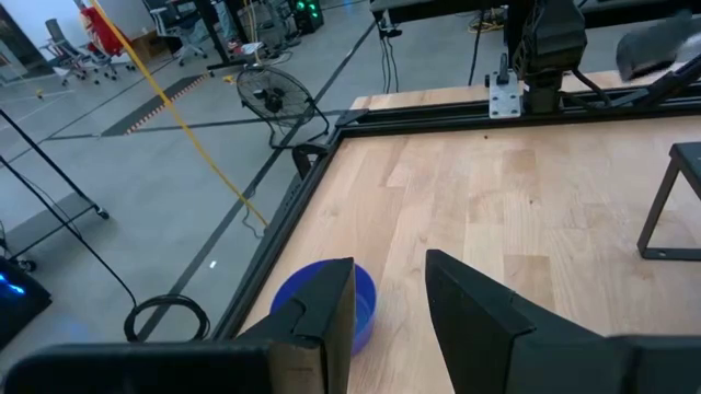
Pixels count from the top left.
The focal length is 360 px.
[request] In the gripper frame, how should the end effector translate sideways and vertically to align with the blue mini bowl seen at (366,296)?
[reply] 0.4 cm to the right, 18.4 cm down
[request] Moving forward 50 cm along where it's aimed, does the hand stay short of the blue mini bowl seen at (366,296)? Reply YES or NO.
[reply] NO
